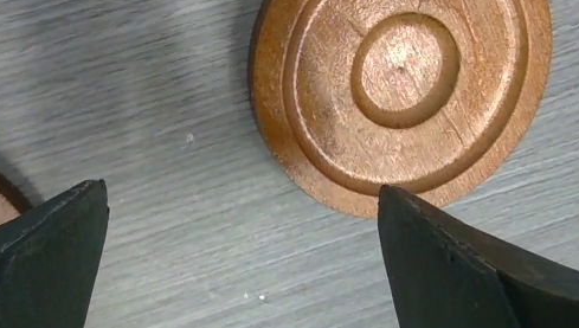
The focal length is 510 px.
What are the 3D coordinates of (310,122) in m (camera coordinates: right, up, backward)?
(0.007, 0.014, -0.176)

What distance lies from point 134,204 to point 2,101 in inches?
2.15

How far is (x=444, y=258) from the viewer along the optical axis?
0.102 metres

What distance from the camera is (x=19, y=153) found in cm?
16.0

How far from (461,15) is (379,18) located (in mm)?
30

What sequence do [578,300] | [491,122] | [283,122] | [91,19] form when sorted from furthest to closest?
[491,122], [283,122], [91,19], [578,300]

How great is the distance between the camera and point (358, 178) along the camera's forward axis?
0.187 metres

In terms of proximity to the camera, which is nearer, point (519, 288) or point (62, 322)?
point (519, 288)

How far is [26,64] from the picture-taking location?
15.1 cm

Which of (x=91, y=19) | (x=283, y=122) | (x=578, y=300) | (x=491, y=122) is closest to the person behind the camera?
(x=578, y=300)

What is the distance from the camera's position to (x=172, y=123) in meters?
0.171

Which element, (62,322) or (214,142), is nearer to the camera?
(62,322)

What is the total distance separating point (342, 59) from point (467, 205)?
88 millimetres

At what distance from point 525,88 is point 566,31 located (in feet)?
0.103

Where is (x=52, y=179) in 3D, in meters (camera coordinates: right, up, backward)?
(-0.079, -0.005, -0.166)

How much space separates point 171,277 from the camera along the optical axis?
0.628 feet

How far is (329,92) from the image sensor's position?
0.572 ft

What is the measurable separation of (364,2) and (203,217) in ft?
0.306

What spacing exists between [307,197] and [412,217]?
3.03 inches

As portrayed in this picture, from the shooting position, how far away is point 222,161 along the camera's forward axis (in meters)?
0.180

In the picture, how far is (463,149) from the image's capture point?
19.5cm

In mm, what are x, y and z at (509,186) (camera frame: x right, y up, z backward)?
(90, -9, -219)

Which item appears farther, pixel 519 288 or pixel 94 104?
pixel 94 104
